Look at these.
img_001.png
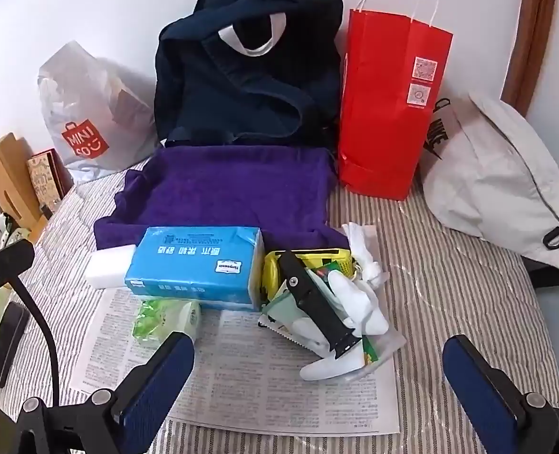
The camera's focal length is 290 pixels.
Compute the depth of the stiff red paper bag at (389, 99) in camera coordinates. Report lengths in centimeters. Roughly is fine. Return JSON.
{"value_cm": 33}

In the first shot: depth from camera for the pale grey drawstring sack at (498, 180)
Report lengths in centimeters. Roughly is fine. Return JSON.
{"value_cm": 29}

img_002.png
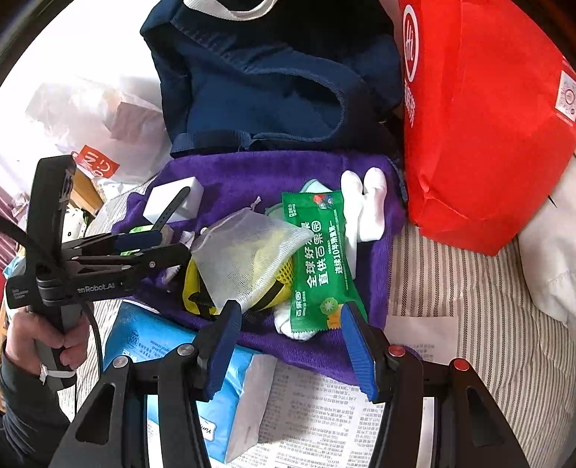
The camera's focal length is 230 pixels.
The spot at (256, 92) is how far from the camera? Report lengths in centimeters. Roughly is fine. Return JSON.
{"value_cm": 29}

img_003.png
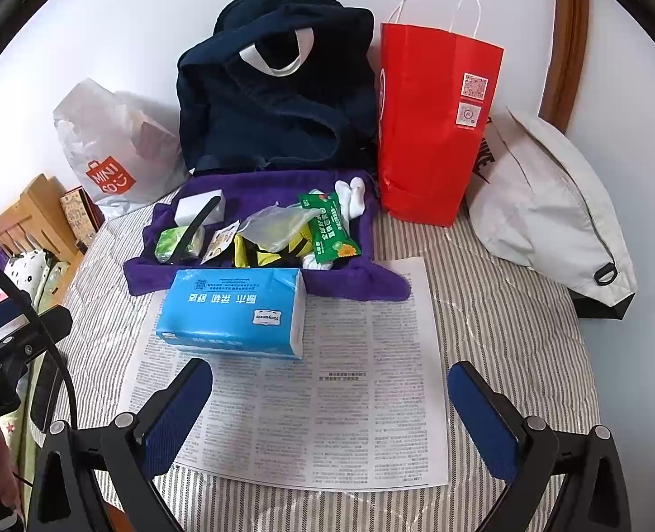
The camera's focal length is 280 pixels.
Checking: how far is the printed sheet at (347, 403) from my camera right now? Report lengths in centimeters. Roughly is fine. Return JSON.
{"value_cm": 25}

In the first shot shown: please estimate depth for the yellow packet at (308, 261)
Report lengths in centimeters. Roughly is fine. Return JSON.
{"value_cm": 34}

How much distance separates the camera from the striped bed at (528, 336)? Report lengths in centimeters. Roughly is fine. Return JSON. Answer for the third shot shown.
{"value_cm": 27}

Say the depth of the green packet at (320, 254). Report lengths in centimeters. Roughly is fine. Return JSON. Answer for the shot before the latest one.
{"value_cm": 17}

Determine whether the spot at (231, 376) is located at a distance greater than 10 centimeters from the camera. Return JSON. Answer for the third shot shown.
{"value": true}

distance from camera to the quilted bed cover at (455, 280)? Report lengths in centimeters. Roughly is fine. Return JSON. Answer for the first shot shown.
{"value_cm": 33}

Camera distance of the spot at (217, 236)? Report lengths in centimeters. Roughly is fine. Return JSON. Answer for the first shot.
{"value_cm": 33}

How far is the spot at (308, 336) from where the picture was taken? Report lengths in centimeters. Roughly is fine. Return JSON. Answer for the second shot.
{"value_cm": 15}

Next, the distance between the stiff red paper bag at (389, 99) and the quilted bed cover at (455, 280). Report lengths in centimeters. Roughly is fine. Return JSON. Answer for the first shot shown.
{"value_cm": 25}

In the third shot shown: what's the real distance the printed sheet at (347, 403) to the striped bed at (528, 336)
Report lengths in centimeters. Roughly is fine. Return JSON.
{"value_cm": 24}

